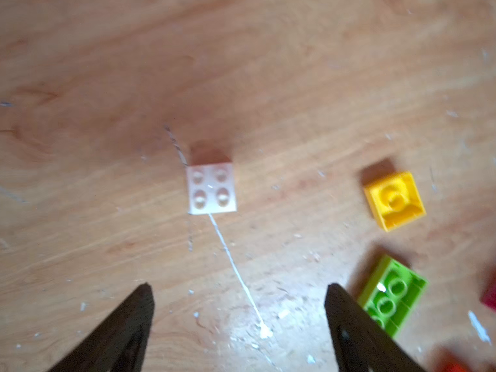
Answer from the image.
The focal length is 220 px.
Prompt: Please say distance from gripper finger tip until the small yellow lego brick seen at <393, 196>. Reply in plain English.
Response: Roughly 5.5 inches.

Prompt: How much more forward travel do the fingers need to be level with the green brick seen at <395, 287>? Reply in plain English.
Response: Something like 2.0 inches.

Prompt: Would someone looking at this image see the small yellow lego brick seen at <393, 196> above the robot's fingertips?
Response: Yes.

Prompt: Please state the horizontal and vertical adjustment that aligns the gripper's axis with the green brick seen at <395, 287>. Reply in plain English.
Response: You'd move 4.8 inches right and 2.5 inches down.

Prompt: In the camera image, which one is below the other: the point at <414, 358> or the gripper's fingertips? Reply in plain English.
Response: The point at <414, 358> appears below the gripper's fingertips in the camera image.

